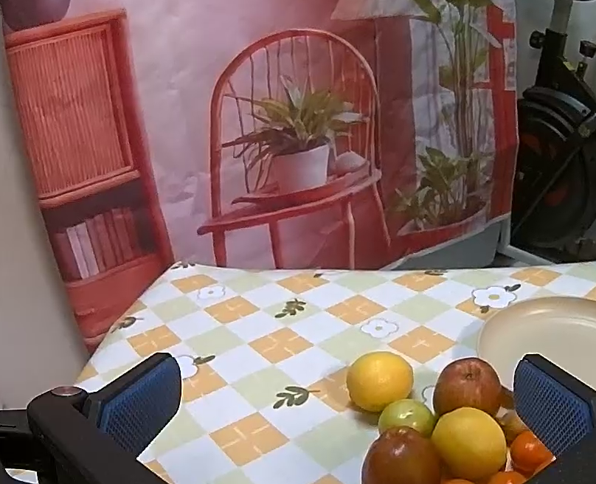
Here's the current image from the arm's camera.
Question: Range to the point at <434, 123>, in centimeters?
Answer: Approx. 131.7 centimeters

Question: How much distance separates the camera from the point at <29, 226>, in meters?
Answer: Approx. 1.145 meters

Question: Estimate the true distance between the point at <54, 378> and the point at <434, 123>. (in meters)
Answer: Approx. 1.145 meters

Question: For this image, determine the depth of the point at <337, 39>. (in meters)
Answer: Approx. 1.100 meters

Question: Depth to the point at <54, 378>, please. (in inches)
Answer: Approx. 50.0 inches

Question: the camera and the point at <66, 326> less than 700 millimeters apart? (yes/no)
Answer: No

